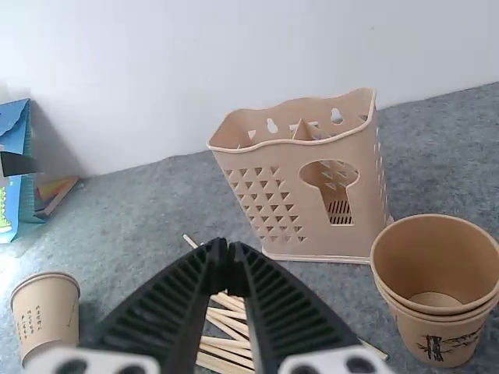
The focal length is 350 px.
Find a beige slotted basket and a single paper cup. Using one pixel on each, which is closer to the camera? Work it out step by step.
Beige slotted basket: pixel (303, 187), depth ~ 31.2 cm
Single paper cup: pixel (46, 311), depth ~ 36.8 cm
Compare the depths: 31.2 < 36.8
Closer: beige slotted basket
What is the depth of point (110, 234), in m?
0.555
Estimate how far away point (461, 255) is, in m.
0.252
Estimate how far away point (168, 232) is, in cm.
50.6
